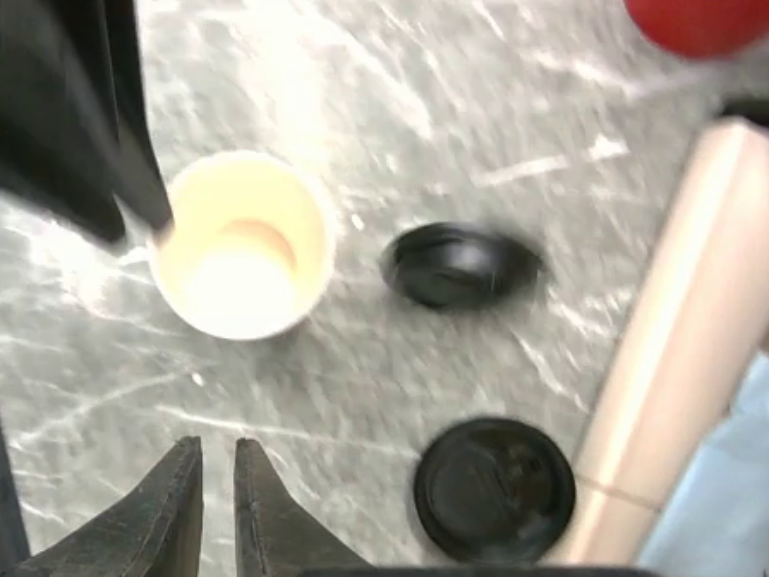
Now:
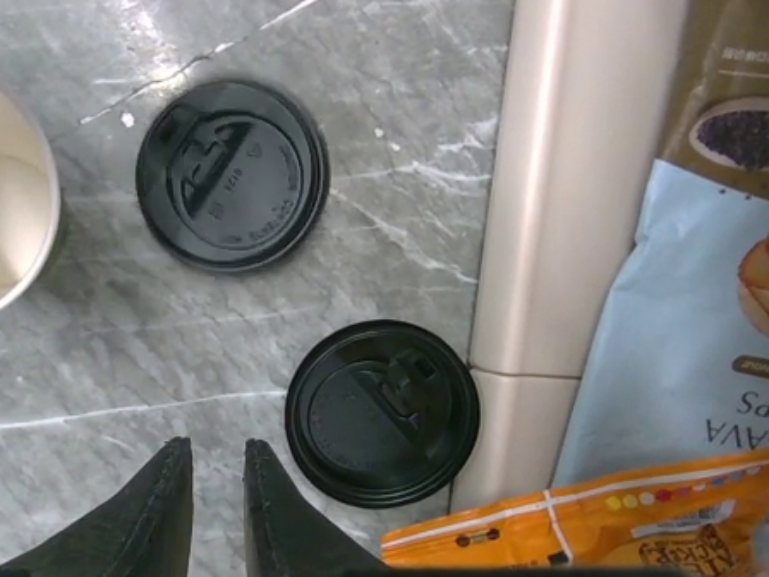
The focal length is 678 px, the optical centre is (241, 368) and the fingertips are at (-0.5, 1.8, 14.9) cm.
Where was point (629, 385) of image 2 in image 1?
[698, 526]
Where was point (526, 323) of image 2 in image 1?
[626, 453]
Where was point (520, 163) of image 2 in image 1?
[648, 330]
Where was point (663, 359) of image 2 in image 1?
[733, 512]
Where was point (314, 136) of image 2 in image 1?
[491, 268]
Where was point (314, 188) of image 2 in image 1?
[482, 305]
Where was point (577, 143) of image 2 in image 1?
[698, 325]
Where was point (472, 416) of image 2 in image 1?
[565, 513]
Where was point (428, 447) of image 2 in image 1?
[522, 528]
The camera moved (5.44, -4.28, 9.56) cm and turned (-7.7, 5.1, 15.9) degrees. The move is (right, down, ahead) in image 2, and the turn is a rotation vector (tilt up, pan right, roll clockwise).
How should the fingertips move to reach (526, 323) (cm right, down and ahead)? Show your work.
In image 1: (626, 453)
Lens distortion: small
Corrected for the turn = (626, 453) rotated by (7.7, -5.1, -15.9) degrees = (547, 265)
Shift in y = 265 - 323 = -58 px
Pixels from centre = 265 - 368 = -103 px
Depth = (focal length × move down - pixels from centre × move ahead) / shift = (678 × (-4.28) - (-103) × 9.56) / (-58) = (-2901.84 - (-984.68)) / (-58) = -1917.16 / (-58) = 33.1 cm
Right of the camera = (x - centre x) × depth / focal length = (526 - 241) × 33.1 / 678 = 13.9 cm
Down from the camera = (y - centre y) × depth / focal length = (323 - 368) × 33.1 / 678 = -2.2 cm
From the fingertips = (right, down, depth) - fingertips = (13.9, -2.2, 33.1) - (-0.5, 1.8, 14.9) = (14.4, -4.0, 18.2) cm
Between the fingers? no
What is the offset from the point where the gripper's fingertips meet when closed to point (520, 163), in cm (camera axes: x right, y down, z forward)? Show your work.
In image 1: (648, 330)
Lens distortion: small, but the point shifts too little to triangulate reliably
Depth by eye ≈ 31.6 cm
Right of the camera ≈ 13.2 cm
Down from the camera ≈ -9.6 cm
From the fingertips = (right, down, depth) - fingertips = (13.2, -9.6, 31.6) - (-0.5, 1.8, 14.9) = (13.7, -11.4, 16.7) cm
Between the fingers? no
